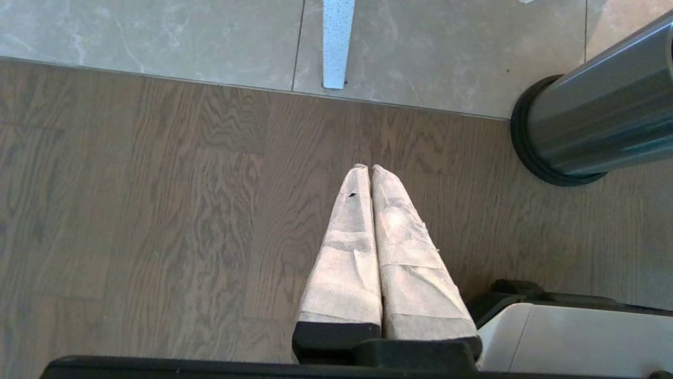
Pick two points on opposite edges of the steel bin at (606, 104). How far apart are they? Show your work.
Real span ~ 18.1 cm
Edge pixels: (584, 63), (639, 164)
Span in pixels = sqrt((639 - 584)**2 + (164 - 63)**2) = 115 px
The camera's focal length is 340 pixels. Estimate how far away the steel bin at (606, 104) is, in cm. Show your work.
Distance = focal length * real span / span in pixels = 340 * 18.1 / 115 = 53.5 cm
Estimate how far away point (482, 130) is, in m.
0.709
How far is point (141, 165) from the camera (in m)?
0.666
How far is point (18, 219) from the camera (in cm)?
65.0
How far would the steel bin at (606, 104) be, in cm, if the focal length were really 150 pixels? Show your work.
Distance = focal length * real span / span in pixels = 150 * 18.1 / 115 = 23.6 cm
